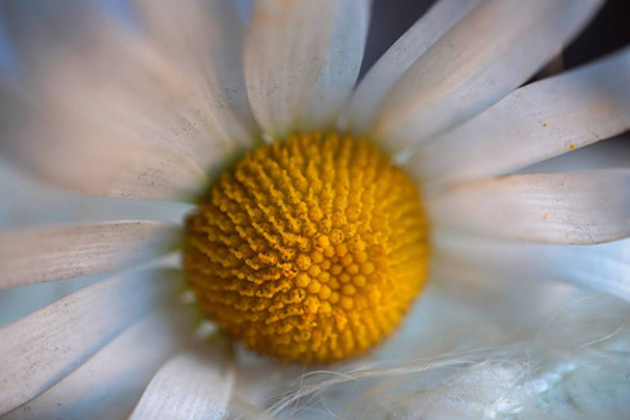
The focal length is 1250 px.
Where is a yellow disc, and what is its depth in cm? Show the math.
Pixel: (310, 248)
Opposite edges: (192, 287), (422, 209)
Apparent size = sqrt((422 - 192)^2 + (287 - 209)^2) = 243 px
Physical size ≈ 1.6 cm
Depth = focal length * physical size / apparent size = 1250 * 1.6 / 243 = 8.2 cm
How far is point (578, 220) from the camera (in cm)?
8.1
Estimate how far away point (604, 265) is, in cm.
8.6
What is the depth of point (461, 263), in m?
0.09
